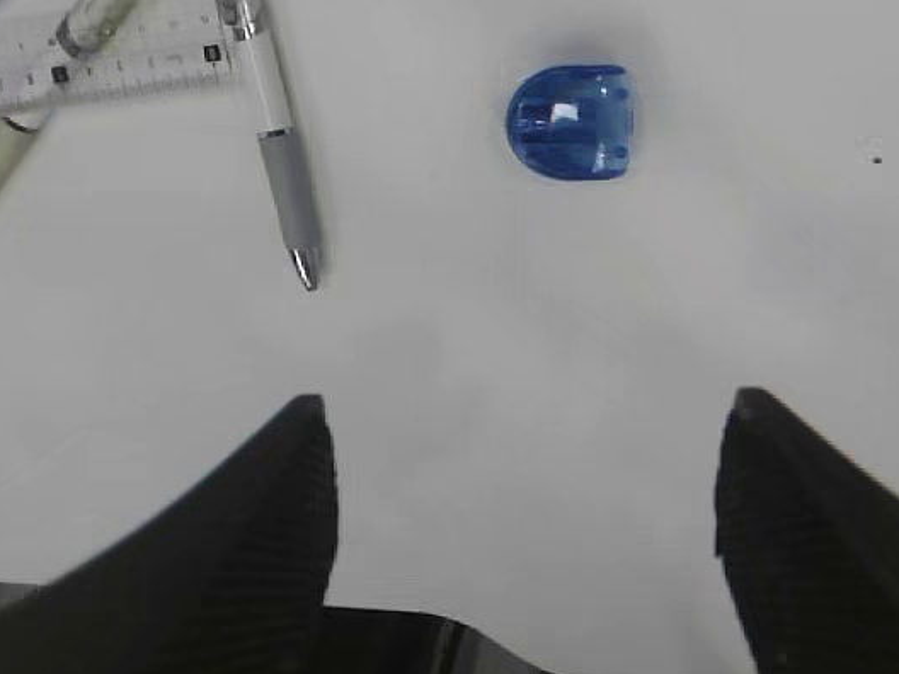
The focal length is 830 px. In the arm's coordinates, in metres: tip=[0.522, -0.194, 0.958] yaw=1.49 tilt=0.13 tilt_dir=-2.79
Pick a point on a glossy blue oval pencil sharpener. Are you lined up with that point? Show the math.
Glossy blue oval pencil sharpener: at (571, 114)
Spot straight below the gripper: (540, 174)
Gap right in the image: about 0.010 m
Gap up in the image: about 0.019 m
Image right, in the arm's axes = (cos(yaw), sin(yaw)) = (cos(1.49), sin(1.49)) = (0.081, 0.997)
Image up, in the arm's axes = (-sin(yaw), cos(yaw)) = (-0.997, 0.081)
Move = gap right * image right + gap up * image up = 0.010 * (0.081, 0.997) + 0.019 * (-0.997, 0.081) = (-0.018, 0.012) m
New position = tip + move = (0.522, -0.194) + (-0.018, 0.012) = (0.504, -0.182) m
Distance to move = sqrt((-0.018)^2 + 0.012^2) = 0.022 m
Lined up (within 0.02 m)? 0.022 >= 0.02, so no
